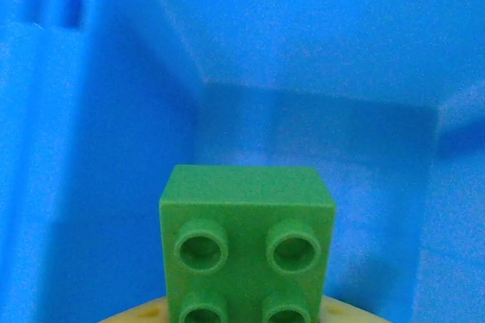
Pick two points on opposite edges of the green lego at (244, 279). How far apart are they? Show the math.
Real size ≈ 3.0 cm
Endpoints: (166, 279), (323, 279)
Size in pixels = 323 − 166 = 157 px
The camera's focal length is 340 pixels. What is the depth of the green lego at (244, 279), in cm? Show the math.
Depth = focal length × real size ÷ size in pixels = 340 × 3.0 ÷ 157 = 6.5 cm
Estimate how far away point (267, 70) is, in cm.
15.9
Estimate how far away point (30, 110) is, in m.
0.083
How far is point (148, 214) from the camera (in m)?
0.131
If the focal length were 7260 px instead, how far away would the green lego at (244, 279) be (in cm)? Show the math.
Depth = focal length × real size ÷ size in pixels = 7260 × 3.0 ÷ 157 = 138.7 cm
